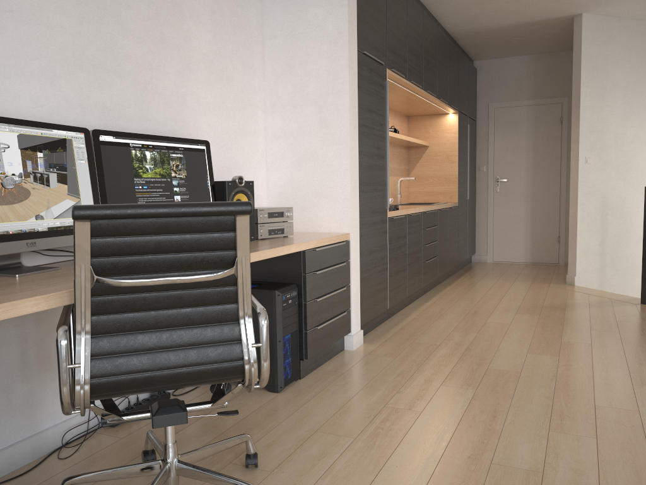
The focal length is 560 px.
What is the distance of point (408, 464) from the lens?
208 centimetres

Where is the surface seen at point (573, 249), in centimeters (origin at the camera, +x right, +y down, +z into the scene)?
(257, 7, 574)

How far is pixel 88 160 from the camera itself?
2.24 meters

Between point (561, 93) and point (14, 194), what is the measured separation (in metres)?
6.80

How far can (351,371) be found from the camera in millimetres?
3149

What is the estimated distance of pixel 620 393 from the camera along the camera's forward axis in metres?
2.75

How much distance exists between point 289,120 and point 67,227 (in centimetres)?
183

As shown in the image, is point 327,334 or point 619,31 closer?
point 327,334

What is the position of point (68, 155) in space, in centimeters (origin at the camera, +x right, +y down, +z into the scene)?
(-98, -33, 214)

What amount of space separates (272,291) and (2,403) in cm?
123

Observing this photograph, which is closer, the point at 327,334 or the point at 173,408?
the point at 173,408

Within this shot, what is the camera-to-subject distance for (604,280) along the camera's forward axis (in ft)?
19.2

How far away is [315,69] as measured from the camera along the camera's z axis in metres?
3.50

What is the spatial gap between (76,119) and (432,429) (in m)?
1.98

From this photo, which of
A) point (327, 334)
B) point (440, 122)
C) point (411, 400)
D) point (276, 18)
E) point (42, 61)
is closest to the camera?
point (42, 61)

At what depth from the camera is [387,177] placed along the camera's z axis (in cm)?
415

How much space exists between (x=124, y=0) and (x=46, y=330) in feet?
4.92

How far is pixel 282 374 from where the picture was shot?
2.82 meters

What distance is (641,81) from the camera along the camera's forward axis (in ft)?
19.1

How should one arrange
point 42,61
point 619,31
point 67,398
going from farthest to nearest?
point 619,31
point 42,61
point 67,398

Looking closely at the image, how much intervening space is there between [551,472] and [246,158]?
2397mm

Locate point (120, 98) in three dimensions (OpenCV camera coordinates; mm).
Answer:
(-918, -651, 2539)

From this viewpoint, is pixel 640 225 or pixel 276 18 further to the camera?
pixel 640 225
